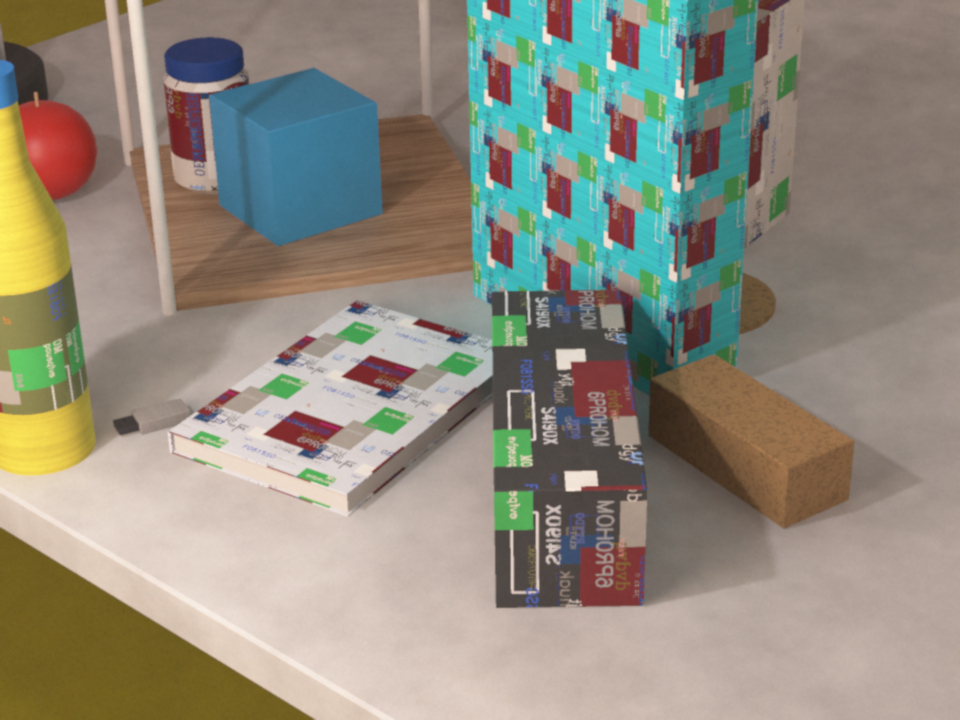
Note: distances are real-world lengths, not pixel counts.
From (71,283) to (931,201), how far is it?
2.093ft

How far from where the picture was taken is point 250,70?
160.9 centimetres

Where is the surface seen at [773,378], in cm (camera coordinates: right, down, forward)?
(17.8, 1.1, 114.9)

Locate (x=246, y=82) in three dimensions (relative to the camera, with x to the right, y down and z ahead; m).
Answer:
(-0.165, -0.196, 1.341)

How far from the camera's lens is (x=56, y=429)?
106.1 centimetres

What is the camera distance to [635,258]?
110.0 cm

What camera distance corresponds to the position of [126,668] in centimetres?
196.7

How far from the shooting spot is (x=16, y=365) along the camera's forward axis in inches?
40.75

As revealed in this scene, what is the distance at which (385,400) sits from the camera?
3.630 feet

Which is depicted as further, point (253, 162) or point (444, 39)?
point (444, 39)

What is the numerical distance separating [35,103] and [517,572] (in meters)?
0.610

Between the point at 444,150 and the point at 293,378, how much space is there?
35.1 cm

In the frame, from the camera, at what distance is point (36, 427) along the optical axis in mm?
1056

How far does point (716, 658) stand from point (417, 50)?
85.0 centimetres

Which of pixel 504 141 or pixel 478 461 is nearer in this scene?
pixel 478 461

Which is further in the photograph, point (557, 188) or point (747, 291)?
point (747, 291)

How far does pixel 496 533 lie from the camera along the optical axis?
0.933 metres
